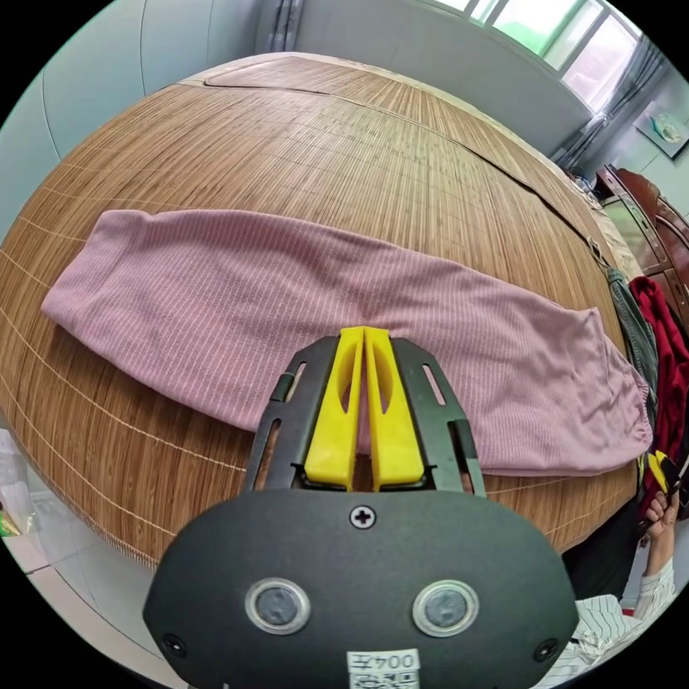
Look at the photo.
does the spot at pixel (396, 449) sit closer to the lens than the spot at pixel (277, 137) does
Yes.
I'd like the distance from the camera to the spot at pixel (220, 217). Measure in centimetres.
17.5 centimetres from the camera.
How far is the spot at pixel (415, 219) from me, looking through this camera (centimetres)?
Looks like 25.8 centimetres.
